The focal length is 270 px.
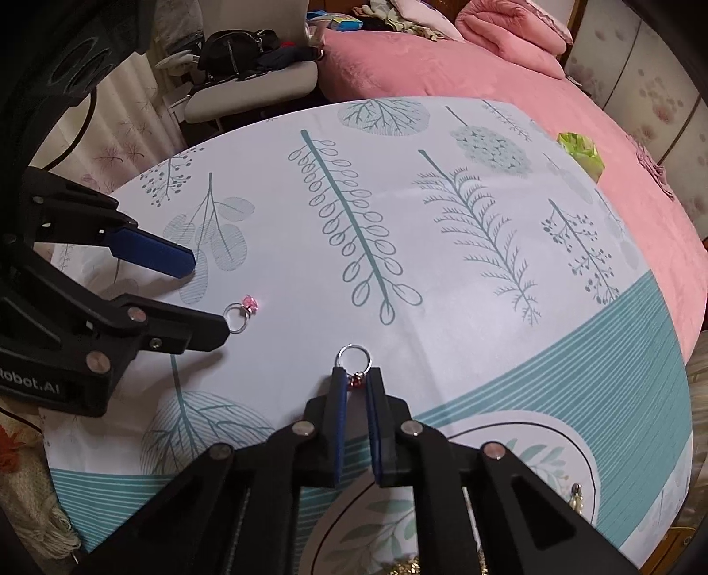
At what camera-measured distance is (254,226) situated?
6.45 inches

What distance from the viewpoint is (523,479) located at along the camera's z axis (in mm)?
52

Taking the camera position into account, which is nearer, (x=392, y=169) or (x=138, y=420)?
(x=138, y=420)

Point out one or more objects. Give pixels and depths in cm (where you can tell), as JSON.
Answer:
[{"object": "bed", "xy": [465, 74]}, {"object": "chair", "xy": [248, 89], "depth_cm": 62.7}]

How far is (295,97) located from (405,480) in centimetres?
94.3

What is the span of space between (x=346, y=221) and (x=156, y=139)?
115.7 cm

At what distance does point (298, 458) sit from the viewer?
7.0cm

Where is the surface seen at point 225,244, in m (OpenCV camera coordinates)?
(-0.084, -0.039, 0.158)

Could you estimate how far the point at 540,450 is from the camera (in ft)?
0.369

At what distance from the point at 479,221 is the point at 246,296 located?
15.9 centimetres

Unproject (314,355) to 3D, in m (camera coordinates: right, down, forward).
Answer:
(-0.020, 0.025, 0.134)

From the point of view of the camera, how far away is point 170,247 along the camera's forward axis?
0.123 m

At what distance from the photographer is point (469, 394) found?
0.126m

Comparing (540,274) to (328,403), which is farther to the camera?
(540,274)

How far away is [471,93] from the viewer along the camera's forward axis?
0.513 meters

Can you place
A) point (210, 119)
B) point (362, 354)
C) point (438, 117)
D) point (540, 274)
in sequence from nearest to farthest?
point (362, 354) < point (540, 274) < point (438, 117) < point (210, 119)

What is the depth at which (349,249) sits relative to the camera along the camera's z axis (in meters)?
0.157

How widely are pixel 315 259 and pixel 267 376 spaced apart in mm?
71
